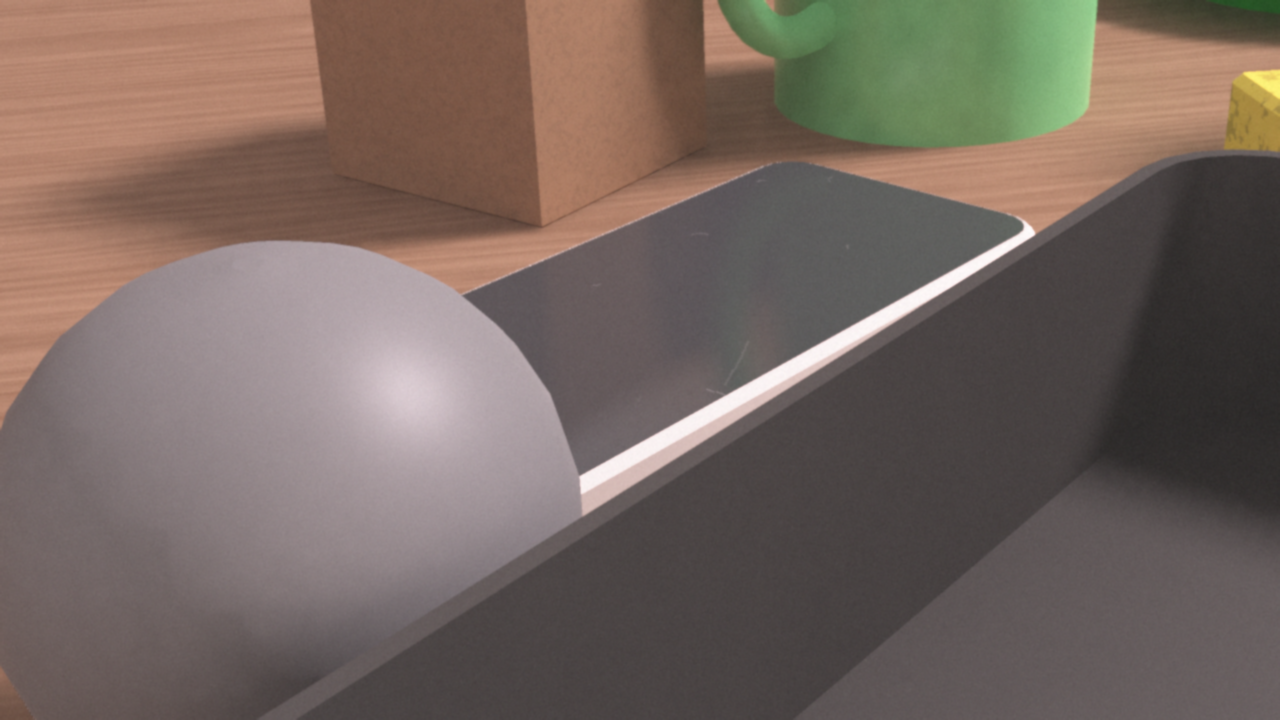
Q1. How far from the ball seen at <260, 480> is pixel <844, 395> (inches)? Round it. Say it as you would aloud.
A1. Three inches.

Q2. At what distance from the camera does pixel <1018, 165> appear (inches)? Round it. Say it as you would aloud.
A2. Fifteen inches.

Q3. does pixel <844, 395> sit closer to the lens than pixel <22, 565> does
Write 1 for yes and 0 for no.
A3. 0

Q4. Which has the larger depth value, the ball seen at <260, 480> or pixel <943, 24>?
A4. Pixel <943, 24>.

